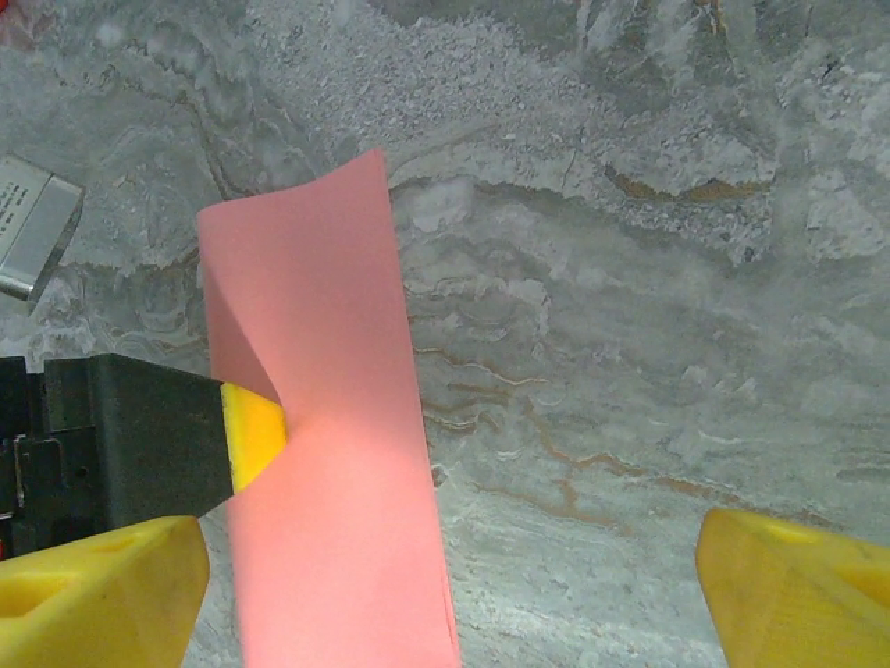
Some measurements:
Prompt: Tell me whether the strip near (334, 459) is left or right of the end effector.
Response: left

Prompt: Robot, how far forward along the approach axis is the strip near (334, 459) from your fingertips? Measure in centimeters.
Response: 9.5

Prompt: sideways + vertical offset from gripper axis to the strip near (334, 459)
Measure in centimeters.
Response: left by 4.3 and down by 5.7

